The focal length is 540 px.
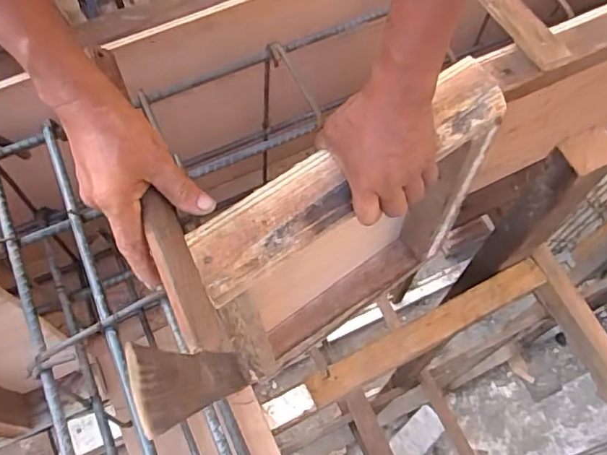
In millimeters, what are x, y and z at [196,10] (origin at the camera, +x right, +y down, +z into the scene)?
(-131, -267, 663)

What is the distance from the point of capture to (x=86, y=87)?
41.0cm

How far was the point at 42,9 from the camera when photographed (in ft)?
1.280

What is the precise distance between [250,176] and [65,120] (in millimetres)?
532

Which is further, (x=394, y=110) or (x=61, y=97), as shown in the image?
(x=394, y=110)

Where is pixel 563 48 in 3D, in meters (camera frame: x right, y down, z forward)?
(0.291, -0.200, 0.612)

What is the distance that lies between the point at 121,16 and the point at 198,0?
0.095 meters

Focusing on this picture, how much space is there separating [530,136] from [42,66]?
30.24 inches

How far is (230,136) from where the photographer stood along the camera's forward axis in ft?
2.715

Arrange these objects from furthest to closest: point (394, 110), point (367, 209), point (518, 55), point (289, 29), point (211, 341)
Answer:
point (289, 29), point (518, 55), point (367, 209), point (394, 110), point (211, 341)

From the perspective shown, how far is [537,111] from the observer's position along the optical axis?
0.858 m

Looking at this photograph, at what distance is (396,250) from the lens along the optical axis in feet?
2.881

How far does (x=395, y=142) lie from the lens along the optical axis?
1.587 feet

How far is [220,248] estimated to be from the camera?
495 millimetres

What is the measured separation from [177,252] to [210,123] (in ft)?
1.427

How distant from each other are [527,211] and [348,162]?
1.256 feet

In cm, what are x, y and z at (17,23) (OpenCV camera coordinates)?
(-20.4, -14.5, 38.2)

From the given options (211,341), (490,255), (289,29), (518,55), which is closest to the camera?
(211,341)

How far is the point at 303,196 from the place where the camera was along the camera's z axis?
0.517m

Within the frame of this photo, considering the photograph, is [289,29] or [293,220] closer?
[293,220]

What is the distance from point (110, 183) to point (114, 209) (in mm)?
21

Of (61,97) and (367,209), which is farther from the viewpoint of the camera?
(367,209)

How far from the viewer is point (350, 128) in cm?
50.4
